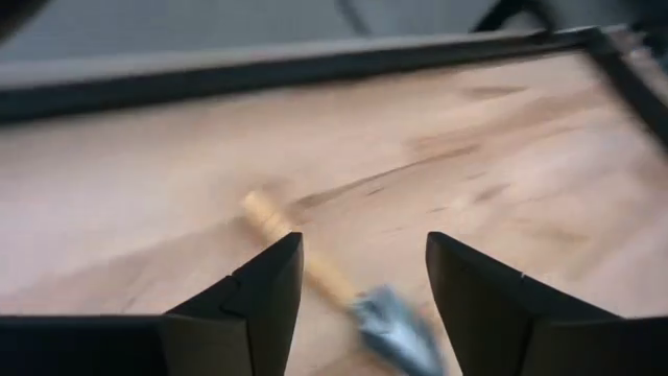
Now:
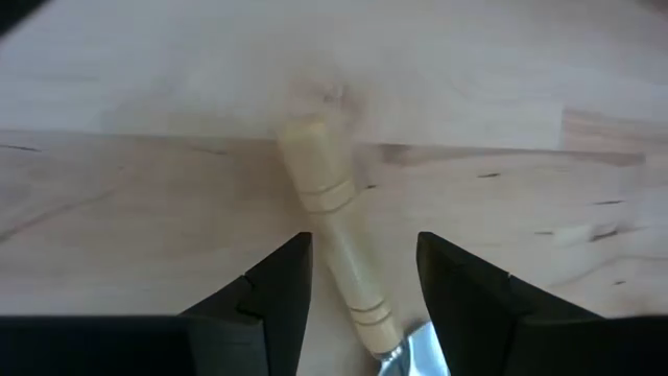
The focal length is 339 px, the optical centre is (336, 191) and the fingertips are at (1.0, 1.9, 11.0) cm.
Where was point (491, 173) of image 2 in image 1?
[375, 190]
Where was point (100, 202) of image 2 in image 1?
[168, 272]
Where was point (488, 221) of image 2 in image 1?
[390, 216]
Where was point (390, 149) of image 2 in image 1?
[308, 199]
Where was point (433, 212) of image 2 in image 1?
[350, 222]
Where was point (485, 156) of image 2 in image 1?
[366, 182]
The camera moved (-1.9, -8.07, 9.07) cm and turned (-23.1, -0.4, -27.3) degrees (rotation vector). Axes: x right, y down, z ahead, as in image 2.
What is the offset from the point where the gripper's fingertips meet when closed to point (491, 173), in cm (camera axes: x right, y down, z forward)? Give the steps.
Match in image 1: (375, 190)
Lens distortion: small
With the camera's turn undone = (375, 190) rotated by (23.1, 0.4, 27.3) degrees = (410, 72)
Shift in y = 72 - 173 = -101 px
Pixels from centre = 72 - 191 = -119 px
Depth = (focal length * move down - pixels from centre * move ahead) / shift = (339 * (-8.07) - (-119) * 9.07) / (-101) = (-2735.73 - (-1079.33)) / (-101) = -1656.4 / (-101) = 16.4 cm
Right of the camera = (x - centre x) * depth / focal length = (491 - 336) * 16.4 / 339 = 7.5 cm
Down from the camera = (y - centre y) * depth / focal length = (173 - 191) * 16.4 / 339 = -0.9 cm
From the fingertips = (right, down, depth) - fingertips = (7.5, -0.9, 16.4) - (1.0, 1.9, 11.0) = (6.5, -2.8, 5.4) cm
Would the fingertips close on that exact spot? no
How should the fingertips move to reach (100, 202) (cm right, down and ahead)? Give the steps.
Match in image 1: (168, 272)
Lens distortion: small
With the camera's turn undone = (168, 272) rotated by (23.1, 0.4, 27.3) degrees = (179, 50)
Shift in y = 50 - 202 = -152 px
Pixels from centre = 50 - 191 = -141 px
Depth = (focal length * move down - pixels from centre * move ahead) / shift = (339 * (-8.07) - (-141) * 9.07) / (-152) = (-2735.73 - (-1278.87)) / (-152) = -1456.86 / (-152) = 9.6 cm
Right of the camera = (x - centre x) * depth / focal length = (100 - 336) * 9.6 / 339 = -6.7 cm
Down from the camera = (y - centre y) * depth / focal length = (202 - 191) * 9.6 / 339 = 0.3 cm
From the fingertips = (right, down, depth) - fingertips = (-6.7, 0.3, 9.6) - (1.0, 1.9, 11.0) = (-7.7, -1.6, -1.4) cm
Would the fingertips close on that exact spot? no
